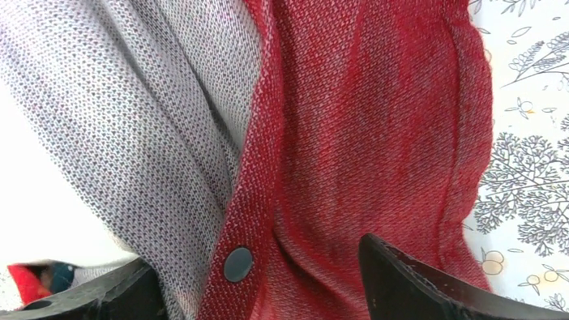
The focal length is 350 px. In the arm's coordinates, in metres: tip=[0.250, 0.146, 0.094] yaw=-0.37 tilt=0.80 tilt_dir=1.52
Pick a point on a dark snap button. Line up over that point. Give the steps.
Dark snap button: at (238, 263)
Spot straight below the gripper: (275, 241)
Gap right in the picture ≈ 0.000 m
Gap up in the picture ≈ 0.001 m
Picture right, in the arm's axes = (cos(yaw), sin(yaw)) = (cos(-0.37), sin(-0.37)) = (0.932, -0.362)
Picture up, in the arm's axes = (-sin(yaw), cos(yaw)) = (0.362, 0.932)
Move = gap right × picture right + gap up × picture up = 0.000 × (0.932, -0.362) + 0.001 × (0.362, 0.932) = (0.000, 0.001) m
Target = tip + move = (0.250, 0.146) + (0.000, 0.001) = (0.250, 0.147) m
Distance to move = √(0.000² + 0.001²) = 0.001 m
Lined up already (within 0.02 m)? 0.001 < 0.02, so yes
